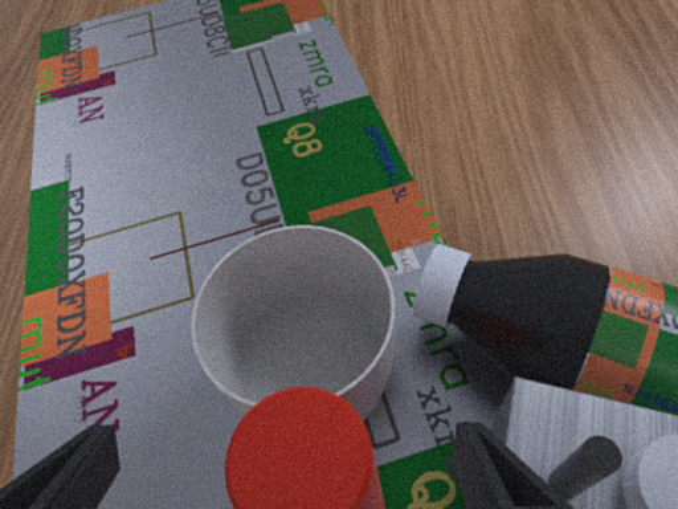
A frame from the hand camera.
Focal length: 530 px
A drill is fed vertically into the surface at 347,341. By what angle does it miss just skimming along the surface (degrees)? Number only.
90
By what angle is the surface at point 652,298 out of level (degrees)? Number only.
14
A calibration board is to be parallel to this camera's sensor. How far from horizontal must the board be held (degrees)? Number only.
34
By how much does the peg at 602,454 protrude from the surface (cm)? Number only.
3
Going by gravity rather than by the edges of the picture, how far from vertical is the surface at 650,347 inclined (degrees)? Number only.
67
